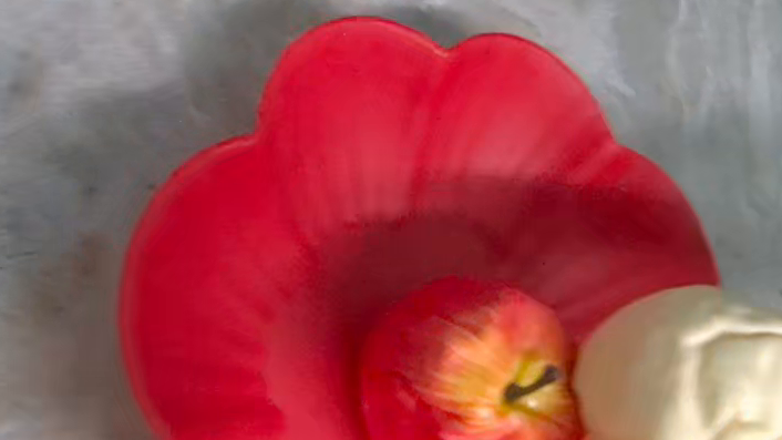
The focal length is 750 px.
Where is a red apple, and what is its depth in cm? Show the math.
Pixel: (466, 359)
Endpoints: (360, 403), (569, 377)
Apparent size = √((569 - 360)² + (403 - 377)²) = 211 px
True size ≈ 6.8 cm
Depth = focal length · true size / apparent size = 750 · 6.8 / 211 = 24.2 cm
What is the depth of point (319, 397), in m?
0.262
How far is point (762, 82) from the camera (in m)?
0.486
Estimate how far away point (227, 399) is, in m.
0.229
